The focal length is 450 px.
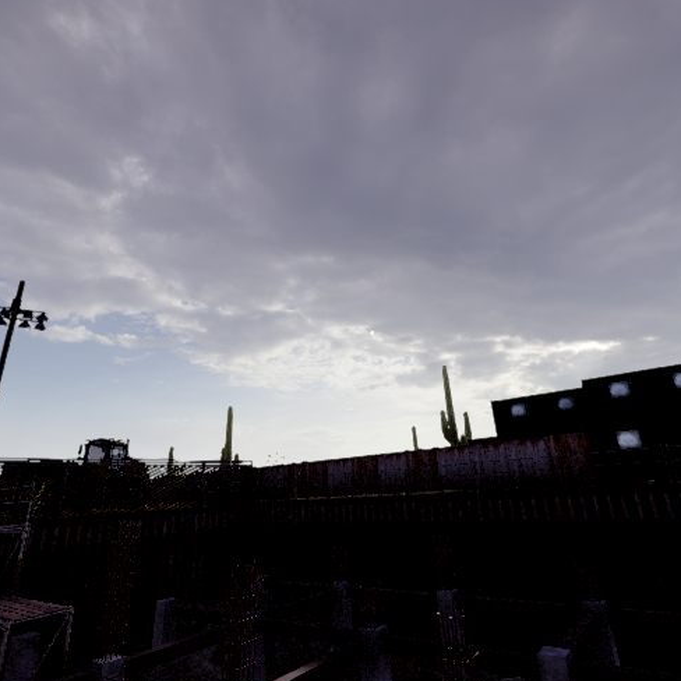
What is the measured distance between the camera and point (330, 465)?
1199 inches

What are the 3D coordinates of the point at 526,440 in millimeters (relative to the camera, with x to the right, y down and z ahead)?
(9600, 5007, 23192)

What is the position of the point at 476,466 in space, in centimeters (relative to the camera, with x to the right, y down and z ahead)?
(737, 666, 2452)

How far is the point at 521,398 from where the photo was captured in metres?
28.5

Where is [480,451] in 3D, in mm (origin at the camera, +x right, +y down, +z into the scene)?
(7619, 5862, 24530)

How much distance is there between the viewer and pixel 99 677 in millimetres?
12297

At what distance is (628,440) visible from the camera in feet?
67.4

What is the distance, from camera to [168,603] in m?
19.1

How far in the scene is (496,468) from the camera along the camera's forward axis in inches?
941

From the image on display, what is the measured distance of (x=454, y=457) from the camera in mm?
25386

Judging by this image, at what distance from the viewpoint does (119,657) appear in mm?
12711

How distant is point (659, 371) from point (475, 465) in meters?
10.5

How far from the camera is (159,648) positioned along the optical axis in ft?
45.2

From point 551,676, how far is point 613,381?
55.6 feet
